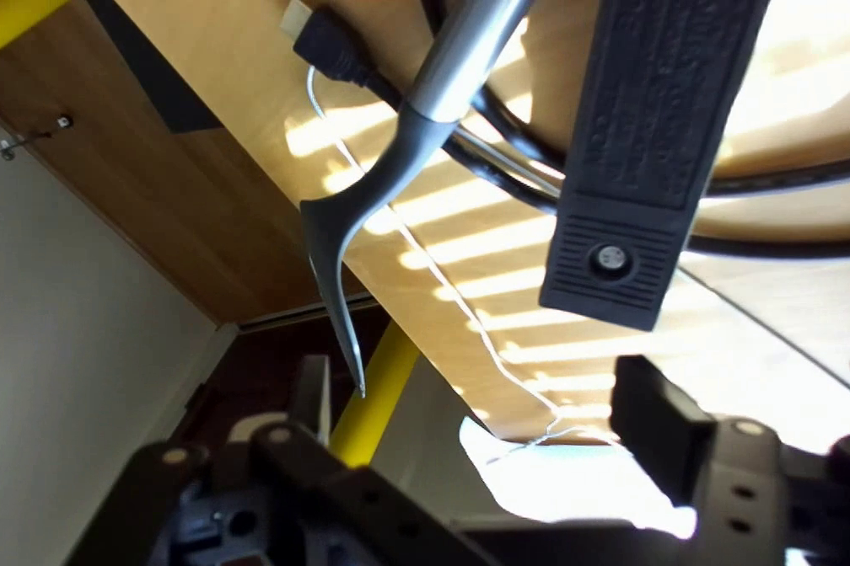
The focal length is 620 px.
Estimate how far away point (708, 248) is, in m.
0.249
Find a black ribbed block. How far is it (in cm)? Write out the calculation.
Pixel: (647, 168)
Opposite edges: (573, 133), (712, 167)
Size in the image = sqrt((712 - 573)**2 + (167 - 133)**2) = 143 px
Actual size ~ 3.7 cm
Distance = focal length * actual size / size in the image = 620 * 3.7 / 143 = 16.0 cm
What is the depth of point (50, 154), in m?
1.761
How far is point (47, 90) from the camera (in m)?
1.557
